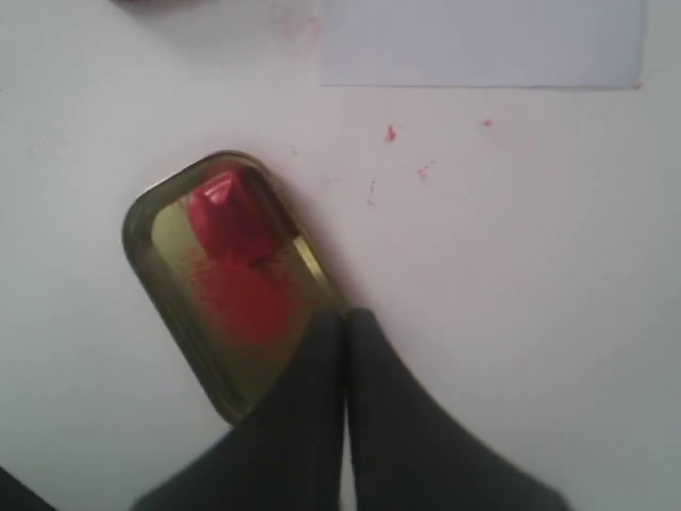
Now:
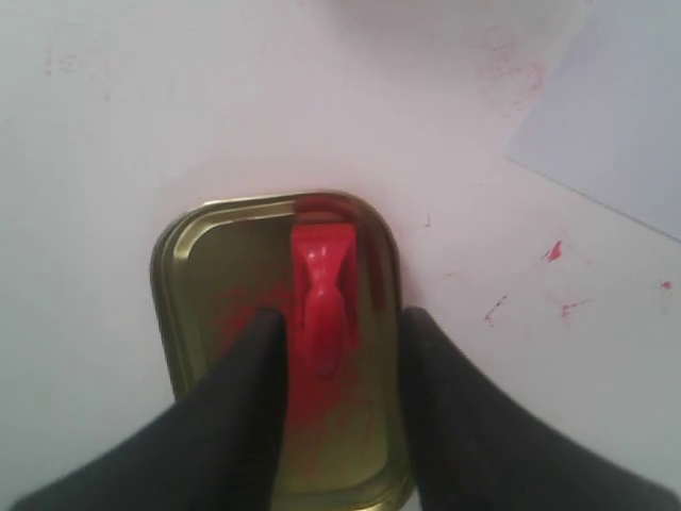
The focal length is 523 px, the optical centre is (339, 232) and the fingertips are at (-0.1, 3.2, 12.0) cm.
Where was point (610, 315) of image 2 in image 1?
[456, 163]
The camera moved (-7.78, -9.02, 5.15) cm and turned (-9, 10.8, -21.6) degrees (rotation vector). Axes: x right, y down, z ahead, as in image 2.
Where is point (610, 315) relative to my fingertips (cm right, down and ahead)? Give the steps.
In image 1: (456, 163)
Lens distortion: small
With the camera's turn undone = (456, 163) rotated by (9, -10.8, 21.6) degrees = (392, 112)
Disparity in x = 392 - 610 = -218 px
Pixels from centre = 392 - 339 = 53 px
Depth = (focal length * move right - pixels from centre * move ahead) / disparity = (523 * (-7.78) - 53 * 5.15) / (-218) = (-4068.94 - 272.95) / (-218) = -4341.89 / (-218) = 19.9 cm
Right of the camera = (x - centre x) * depth / focal length = (610 - 339) * 19.9 / 523 = 10.3 cm
Down from the camera = (y - centre y) * depth / focal length = (315 - 232) * 19.9 / 523 = 3.2 cm
Offset = (right, down, depth) - fingertips = (10.3, 3.2, 19.9) - (-0.1, 3.2, 12.0) = (10.4, 0.0, 7.9) cm
Would the fingertips close on that exact spot? no
